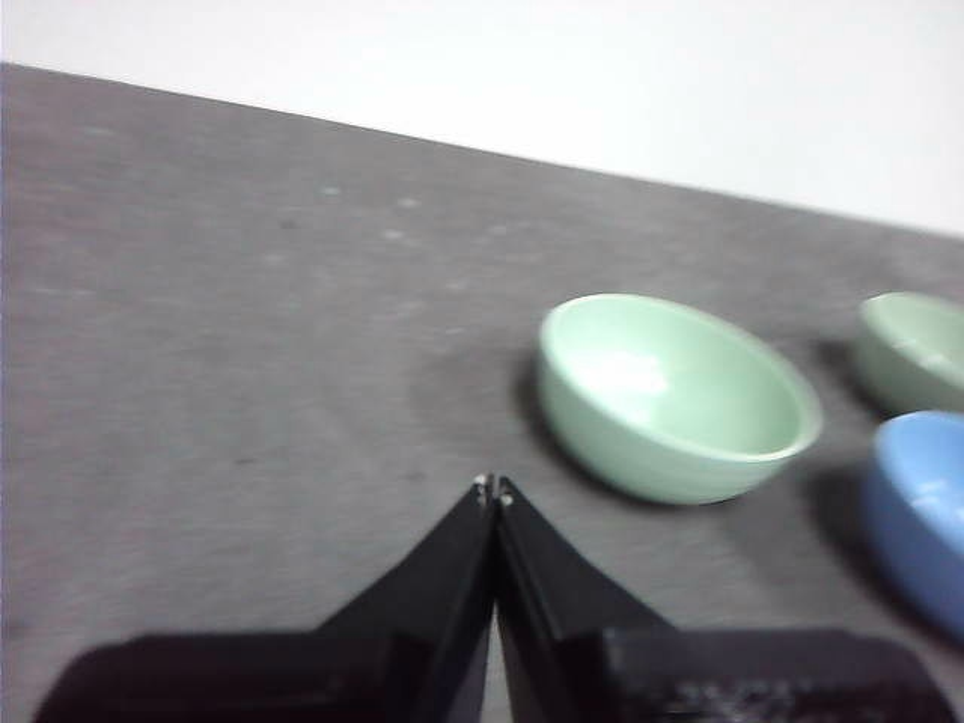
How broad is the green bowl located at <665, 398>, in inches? 5.0
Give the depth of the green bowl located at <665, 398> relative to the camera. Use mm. 399
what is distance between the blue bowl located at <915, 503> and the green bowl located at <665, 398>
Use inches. 5.4
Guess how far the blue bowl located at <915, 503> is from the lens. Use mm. 297
